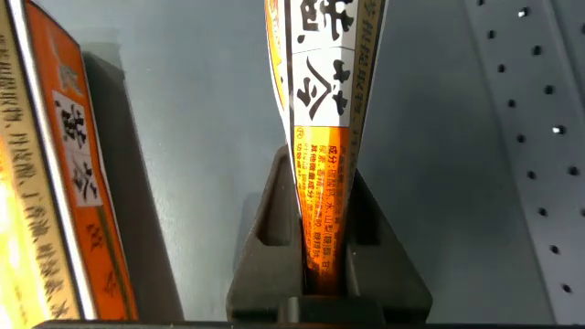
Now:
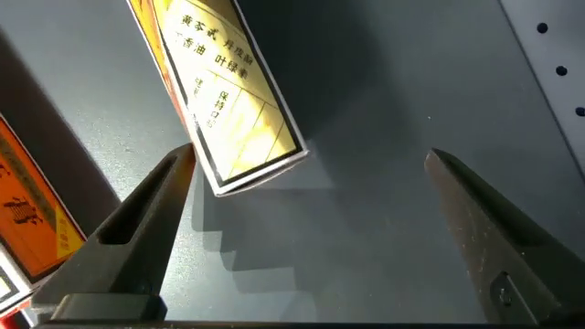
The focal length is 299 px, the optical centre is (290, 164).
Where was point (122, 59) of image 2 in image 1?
[228, 212]
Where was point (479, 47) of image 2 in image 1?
[515, 269]
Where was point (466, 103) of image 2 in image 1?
[496, 316]
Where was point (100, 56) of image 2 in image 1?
[210, 204]
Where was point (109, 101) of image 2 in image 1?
[205, 245]
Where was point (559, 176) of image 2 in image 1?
out of view
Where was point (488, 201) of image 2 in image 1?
on the gripper
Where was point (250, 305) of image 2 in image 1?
out of view
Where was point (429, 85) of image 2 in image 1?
[468, 291]
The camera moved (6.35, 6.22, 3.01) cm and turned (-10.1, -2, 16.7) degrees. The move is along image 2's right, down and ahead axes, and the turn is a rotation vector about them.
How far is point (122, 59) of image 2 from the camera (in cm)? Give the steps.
In image 1: (228, 212)
Lens distortion: small
Without the rotation = (228, 212) rotated by (10.1, 2, -16.7) degrees = (248, 173)
Shift in x = 248 - 122 = 126 px
Pixels from centre = 248 - 290 = -42 px
Depth = (focal length * move right - pixels from centre * move ahead) / shift = (299 * 6.35 - (-42) * 3.01) / 126 = (1898.65 - (-126.42)) / 126 = 2025.07 / 126 = 16.1 cm
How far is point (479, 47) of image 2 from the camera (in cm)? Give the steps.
In image 1: (515, 269)
Lens distortion: small
Without the rotation = (515, 269) rotated by (10.1, 2, -16.7) degrees = (539, 146)
Shift in y = 146 - 47 = 99 px
Pixels from centre = 146 - 164 = -18 px
Depth = (focal length * move down - pixels from centre * move ahead) / shift = (299 * 6.22 - (-18) * 3.01) / 99 = (1859.78 - (-54.18)) / 99 = 1913.96 / 99 = 19.3 cm
